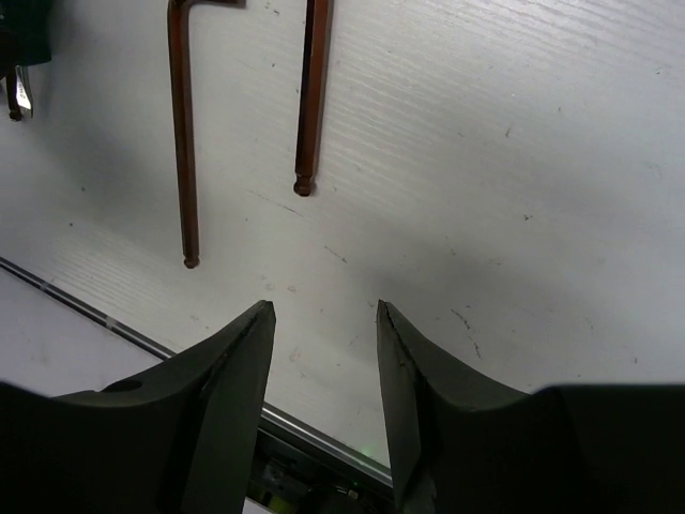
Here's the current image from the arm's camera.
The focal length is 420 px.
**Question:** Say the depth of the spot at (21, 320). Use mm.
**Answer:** 363 millimetres.

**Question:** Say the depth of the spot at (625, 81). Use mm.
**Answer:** 167 millimetres.

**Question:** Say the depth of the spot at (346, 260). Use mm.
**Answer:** 241 millimetres.

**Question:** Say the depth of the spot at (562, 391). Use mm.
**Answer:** 34 millimetres.

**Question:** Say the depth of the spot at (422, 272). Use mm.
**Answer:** 230 millimetres.

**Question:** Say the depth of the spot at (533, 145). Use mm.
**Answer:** 186 millimetres.

